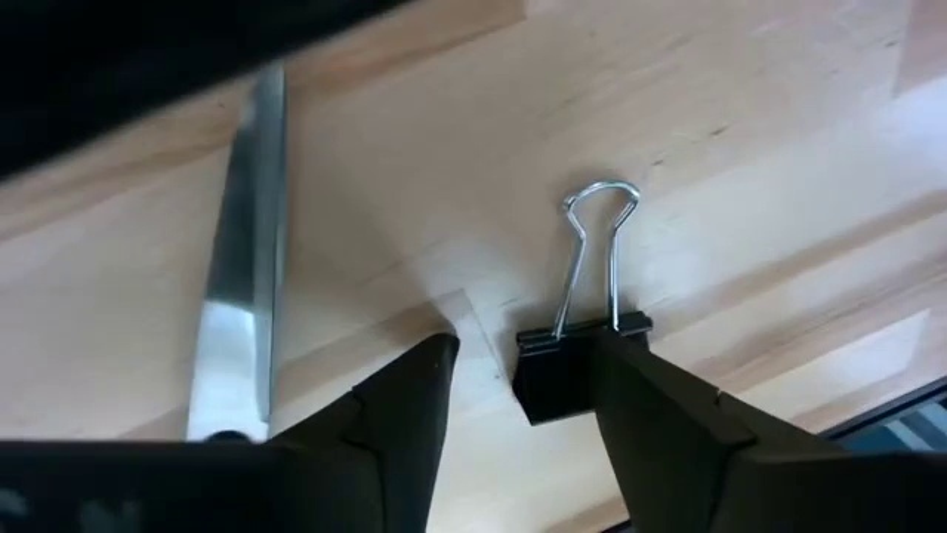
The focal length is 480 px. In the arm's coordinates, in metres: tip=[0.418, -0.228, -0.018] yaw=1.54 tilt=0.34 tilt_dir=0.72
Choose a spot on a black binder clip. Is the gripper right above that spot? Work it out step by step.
Black binder clip: pixel (577, 372)
Spot straight below the gripper: (521, 354)
Error right in the image ~ 0.010 m
Error up in the image ~ 0.001 m
Image right, in the arm's axes = (cos(yaw), sin(yaw)) = (cos(1.54), sin(1.54)) = (0.031, 1.000)
Image up, in the arm's axes = (-sin(yaw), cos(yaw)) = (-1.000, 0.031)
Move = error right * image right + error up * image up = 0.010 * (0.031, 1.000) + 0.001 * (-1.000, 0.031) = (-0.001, 0.010) m
New position = tip + move = (0.418, -0.228) + (-0.001, 0.010) = (0.417, -0.218) m
Distance to move = sqrt((-0.001)**2 + 0.010**2) = 0.010 m
Lined up (within 0.02 m)? 0.010 < 0.02, so yes
